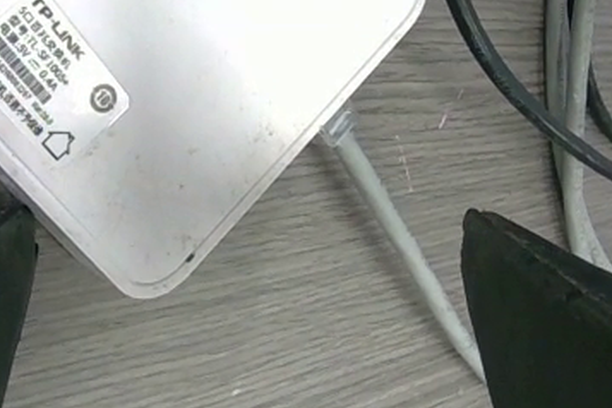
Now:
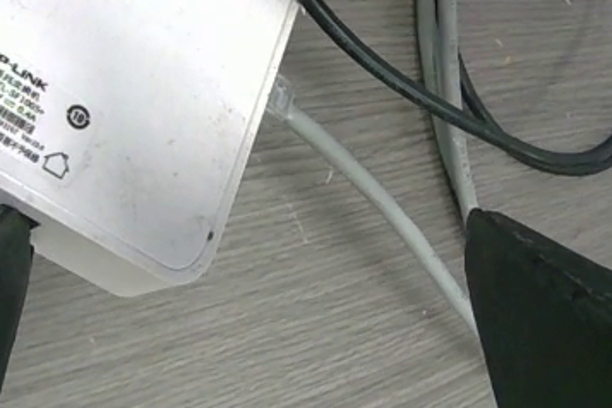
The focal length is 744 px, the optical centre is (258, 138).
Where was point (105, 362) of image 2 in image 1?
[197, 301]
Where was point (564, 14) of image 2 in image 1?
out of view
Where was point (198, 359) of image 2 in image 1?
[289, 306]
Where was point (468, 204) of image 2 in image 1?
[568, 170]
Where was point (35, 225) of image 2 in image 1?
moved
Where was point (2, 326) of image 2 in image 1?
on the gripper
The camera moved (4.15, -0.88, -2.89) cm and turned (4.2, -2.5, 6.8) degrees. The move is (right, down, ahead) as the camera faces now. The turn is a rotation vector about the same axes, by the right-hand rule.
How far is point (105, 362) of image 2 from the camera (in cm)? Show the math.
In image 1: (197, 301)
Lens distortion: small
Corrected for the turn = (197, 301) rotated by (-4.2, 2.5, -6.8) degrees = (252, 363)
Parallax in x = 252 - 105 = 147 px
Pixels from centre = 252 - 258 = -6 px
Depth = (focal length * move right - pixels from centre * move ahead) / parallax = (744 * 4.15 - (-6) * (-2.89)) / 147 = (3087.6 - 17.34) / 147 = 3070.26 / 147 = 20.9 cm
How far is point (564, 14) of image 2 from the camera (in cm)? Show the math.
In image 1: out of view, so can't triangulate
Depth by eye: about 32.3 cm
